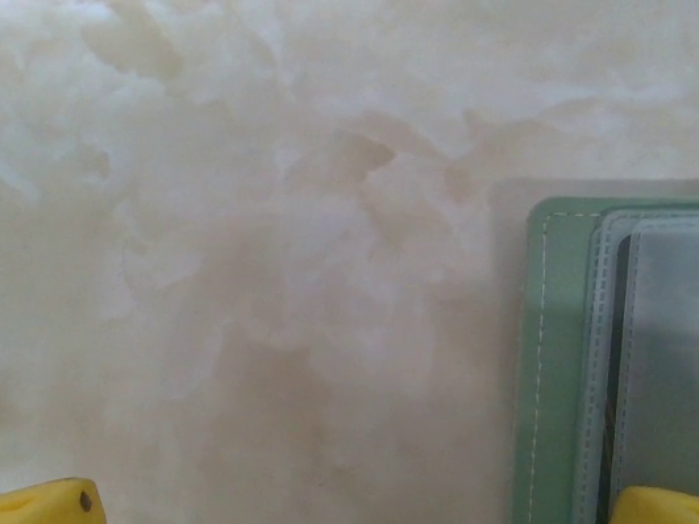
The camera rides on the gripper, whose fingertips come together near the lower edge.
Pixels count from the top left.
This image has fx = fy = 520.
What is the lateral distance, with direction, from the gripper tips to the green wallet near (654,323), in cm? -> 5.4 to the right
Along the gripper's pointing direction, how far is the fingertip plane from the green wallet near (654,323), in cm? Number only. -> 1.5
